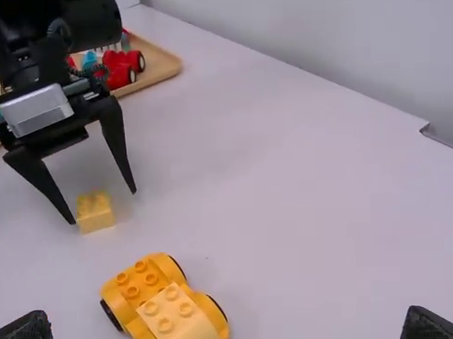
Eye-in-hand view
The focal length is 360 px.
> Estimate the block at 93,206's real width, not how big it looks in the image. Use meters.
about 0.032 m
